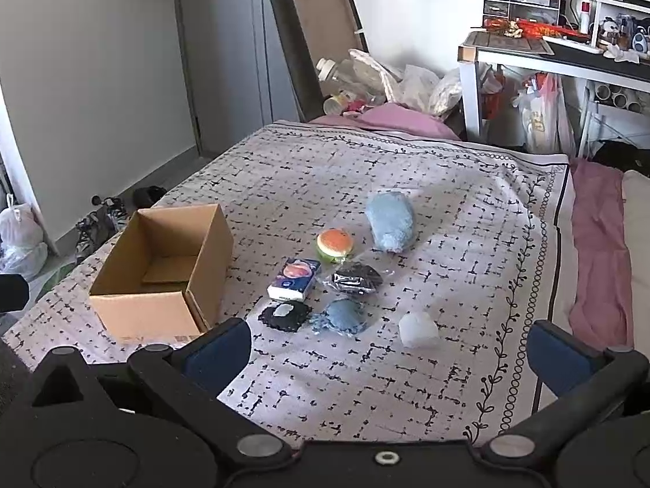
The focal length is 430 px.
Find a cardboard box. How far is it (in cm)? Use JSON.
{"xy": [174, 247], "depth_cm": 64.6}
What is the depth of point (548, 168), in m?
0.857
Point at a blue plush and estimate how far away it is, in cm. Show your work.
Position in the image: (389, 211)
Edges: (384, 192), (401, 252)
Size in the image = √((401 - 384)² + (252 - 192)²) = 62 px
Real size ≈ 9.2 cm
Depth = focal length × real size / size in the image = 430 × 9.2 / 62 = 63.8 cm
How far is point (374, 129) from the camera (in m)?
1.069
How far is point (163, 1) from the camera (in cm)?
156.2
